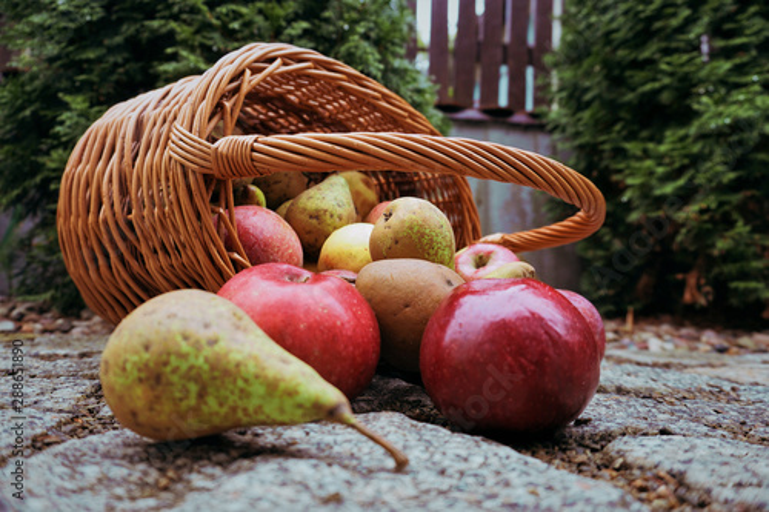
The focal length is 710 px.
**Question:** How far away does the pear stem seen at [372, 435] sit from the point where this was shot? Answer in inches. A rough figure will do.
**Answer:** 10 in

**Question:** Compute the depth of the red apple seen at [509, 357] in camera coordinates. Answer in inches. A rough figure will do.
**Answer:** 12 in

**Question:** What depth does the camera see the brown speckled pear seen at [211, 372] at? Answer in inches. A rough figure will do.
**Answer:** 11 in

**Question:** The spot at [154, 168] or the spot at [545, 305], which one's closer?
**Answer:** the spot at [545, 305]

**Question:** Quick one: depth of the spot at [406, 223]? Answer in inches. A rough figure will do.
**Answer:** 17 in

